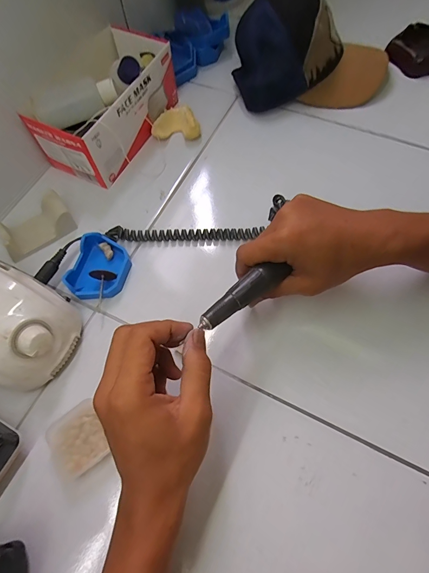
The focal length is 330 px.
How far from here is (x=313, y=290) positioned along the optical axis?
1.036ft

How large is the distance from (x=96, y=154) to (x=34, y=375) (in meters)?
0.27

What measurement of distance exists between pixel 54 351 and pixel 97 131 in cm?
26.0

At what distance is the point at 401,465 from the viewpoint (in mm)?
307

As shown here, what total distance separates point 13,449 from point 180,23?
63.8cm

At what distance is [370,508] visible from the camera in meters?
0.30

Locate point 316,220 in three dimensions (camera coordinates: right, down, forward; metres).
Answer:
(0.091, -0.059, 0.291)

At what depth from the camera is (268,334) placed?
1.192 feet

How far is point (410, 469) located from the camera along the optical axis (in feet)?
1.00

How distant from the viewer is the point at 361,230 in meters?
0.30

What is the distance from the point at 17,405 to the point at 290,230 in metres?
0.33

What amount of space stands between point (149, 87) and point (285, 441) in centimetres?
46.5

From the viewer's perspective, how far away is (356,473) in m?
0.30

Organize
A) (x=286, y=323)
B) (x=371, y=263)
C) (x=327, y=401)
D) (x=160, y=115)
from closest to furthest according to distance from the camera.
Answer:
(x=371, y=263) < (x=327, y=401) < (x=286, y=323) < (x=160, y=115)

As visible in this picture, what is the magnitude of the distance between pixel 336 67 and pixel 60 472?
2.082ft

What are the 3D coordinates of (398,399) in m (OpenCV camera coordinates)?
(0.188, 0.115, 0.333)

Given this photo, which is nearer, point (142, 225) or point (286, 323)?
point (286, 323)

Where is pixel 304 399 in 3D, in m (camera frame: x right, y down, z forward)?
(0.092, 0.115, 0.333)

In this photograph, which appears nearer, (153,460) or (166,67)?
(153,460)

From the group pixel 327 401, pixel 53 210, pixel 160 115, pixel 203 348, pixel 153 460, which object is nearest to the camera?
pixel 153 460

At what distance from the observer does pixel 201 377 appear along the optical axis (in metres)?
0.26

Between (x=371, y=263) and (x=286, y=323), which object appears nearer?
(x=371, y=263)

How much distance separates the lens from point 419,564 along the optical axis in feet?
0.91
